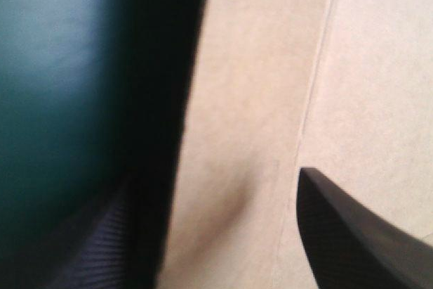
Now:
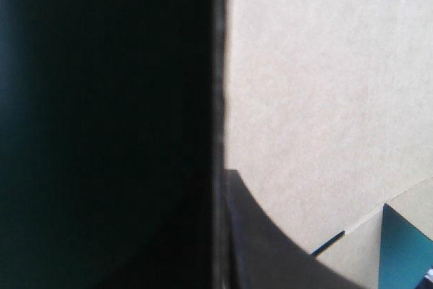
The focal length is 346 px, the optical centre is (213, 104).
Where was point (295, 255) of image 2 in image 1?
on the gripper
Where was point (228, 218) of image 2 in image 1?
on the gripper
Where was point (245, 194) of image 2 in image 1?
on the gripper
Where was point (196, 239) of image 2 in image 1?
on the gripper
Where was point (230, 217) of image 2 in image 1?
on the gripper
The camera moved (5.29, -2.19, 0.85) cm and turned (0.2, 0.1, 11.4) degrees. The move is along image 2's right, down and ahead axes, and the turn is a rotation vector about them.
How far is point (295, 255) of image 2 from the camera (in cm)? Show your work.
Match in image 1: it moves with the camera, so can't triangulate
Estimated depth ≈ 6.9 cm
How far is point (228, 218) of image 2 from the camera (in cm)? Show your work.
Match in image 1: it moves with the camera, so can't triangulate
Estimated depth ≈ 8.6 cm
